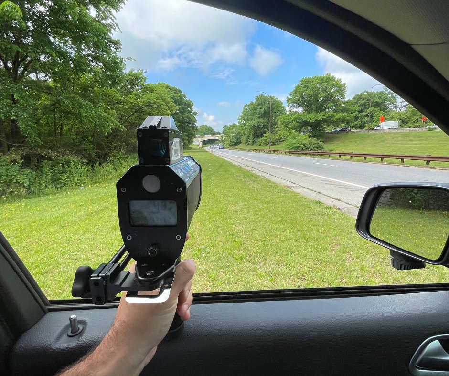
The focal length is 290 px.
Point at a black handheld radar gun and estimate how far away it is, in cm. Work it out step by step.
Pixel: (149, 219)
Endpoints: (113, 299), (173, 120)
Size in pixels = sqrt((173 - 113)**2 + (299 - 120)**2) = 189 px
Physical size ~ 25.0 cm
Depth = focal length * physical size / size in pixels = 290 * 25.0 / 189 = 38.4 cm
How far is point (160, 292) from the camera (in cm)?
38.1
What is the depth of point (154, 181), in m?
0.37
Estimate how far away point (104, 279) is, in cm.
39.5
